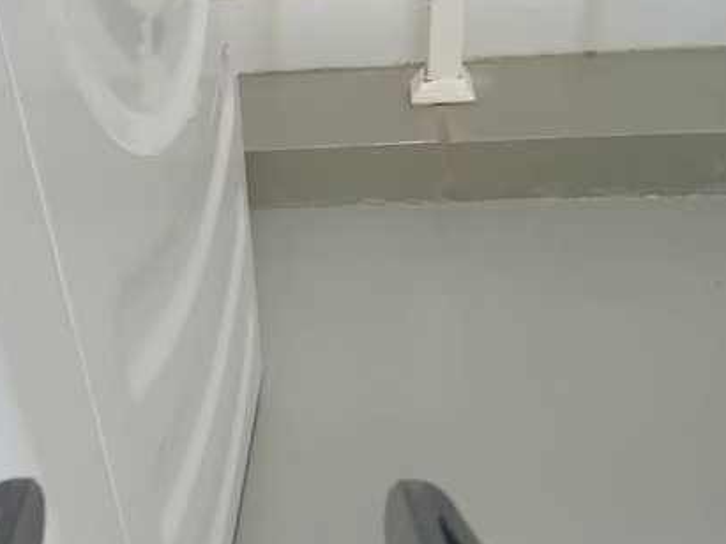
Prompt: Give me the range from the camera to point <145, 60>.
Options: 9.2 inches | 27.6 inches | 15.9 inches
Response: 15.9 inches

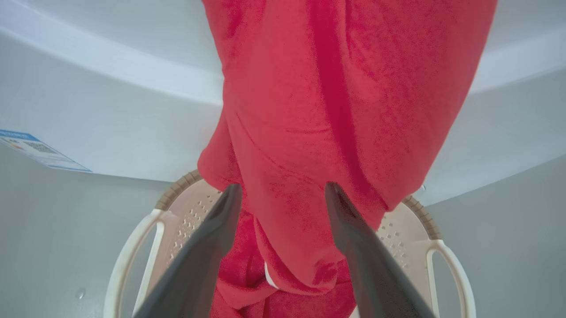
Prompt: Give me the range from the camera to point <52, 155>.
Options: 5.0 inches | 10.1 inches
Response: 10.1 inches

